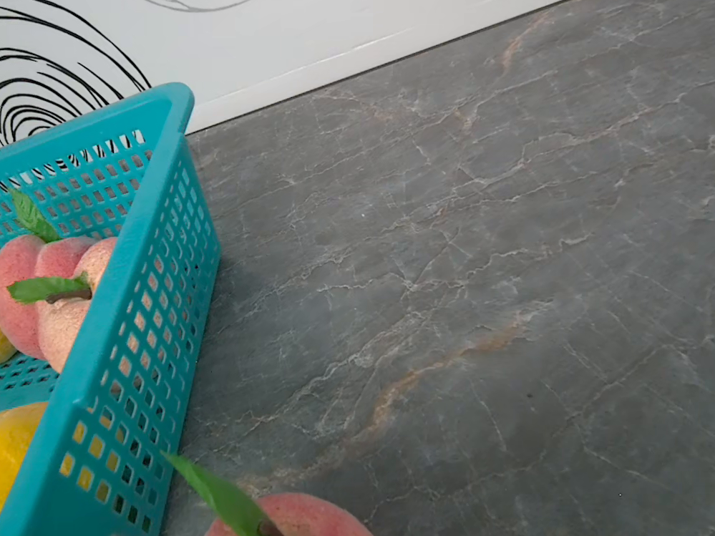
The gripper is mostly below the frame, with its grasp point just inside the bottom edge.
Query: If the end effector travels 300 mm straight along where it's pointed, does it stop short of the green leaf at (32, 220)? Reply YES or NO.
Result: NO
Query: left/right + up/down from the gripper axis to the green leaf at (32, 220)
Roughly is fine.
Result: 20 cm to the left / 4 cm down
